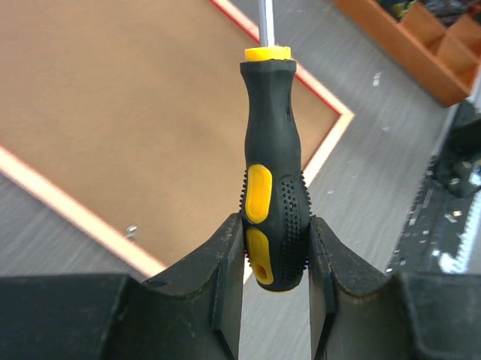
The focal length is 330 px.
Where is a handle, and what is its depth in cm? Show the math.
Pixel: (275, 172)
Endpoints: (262, 47), (282, 291)
Apparent span = √((282 − 262)² + (291 − 47)²) = 245 px
Physical span ≈ 9.3 cm
Distance from the camera = focal length × physical span / apparent span = 330 × 9.3 / 245 = 12.5 cm
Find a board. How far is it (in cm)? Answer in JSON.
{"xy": [111, 112], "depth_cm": 35.5}
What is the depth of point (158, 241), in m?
0.340
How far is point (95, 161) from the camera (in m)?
0.336
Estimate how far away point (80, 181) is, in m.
0.326
